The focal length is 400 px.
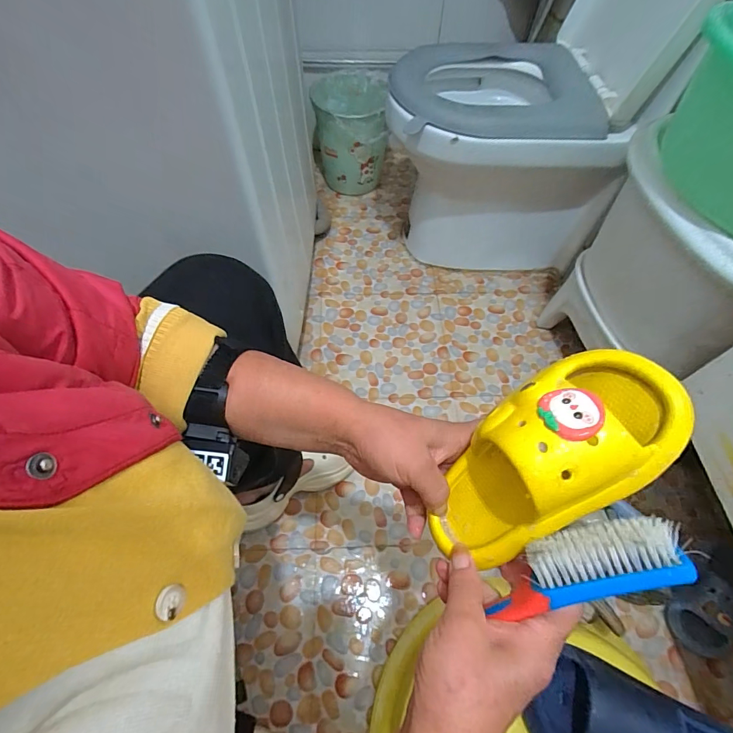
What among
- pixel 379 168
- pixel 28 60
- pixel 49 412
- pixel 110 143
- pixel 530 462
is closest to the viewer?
pixel 49 412

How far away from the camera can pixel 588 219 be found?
95.0cm

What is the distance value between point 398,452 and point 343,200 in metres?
1.077

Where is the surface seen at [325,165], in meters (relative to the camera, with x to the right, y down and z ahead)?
(-0.119, -0.586, 1.161)

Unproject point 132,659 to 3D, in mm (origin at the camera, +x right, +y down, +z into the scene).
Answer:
(-102, 128, 174)

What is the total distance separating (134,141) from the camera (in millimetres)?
471

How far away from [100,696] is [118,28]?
20.05 inches

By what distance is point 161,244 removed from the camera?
58.5 centimetres

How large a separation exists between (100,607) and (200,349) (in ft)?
0.632

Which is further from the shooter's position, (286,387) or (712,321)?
(712,321)

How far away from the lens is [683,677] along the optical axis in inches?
24.93

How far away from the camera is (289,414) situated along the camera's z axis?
0.319 metres

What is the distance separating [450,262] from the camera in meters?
1.116

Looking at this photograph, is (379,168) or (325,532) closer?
(325,532)

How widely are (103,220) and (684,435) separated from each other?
682 mm

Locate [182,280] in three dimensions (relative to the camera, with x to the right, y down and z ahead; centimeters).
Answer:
(-18.4, -8.6, 39.9)

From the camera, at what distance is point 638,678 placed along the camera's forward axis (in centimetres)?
48.5

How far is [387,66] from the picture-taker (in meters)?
1.097

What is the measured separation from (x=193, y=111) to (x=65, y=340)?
1.098 ft

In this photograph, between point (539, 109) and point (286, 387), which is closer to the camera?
point (286, 387)

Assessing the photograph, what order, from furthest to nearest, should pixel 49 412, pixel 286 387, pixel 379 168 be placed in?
pixel 379 168, pixel 286 387, pixel 49 412

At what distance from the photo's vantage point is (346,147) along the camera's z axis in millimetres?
1063

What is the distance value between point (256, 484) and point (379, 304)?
54.8 centimetres
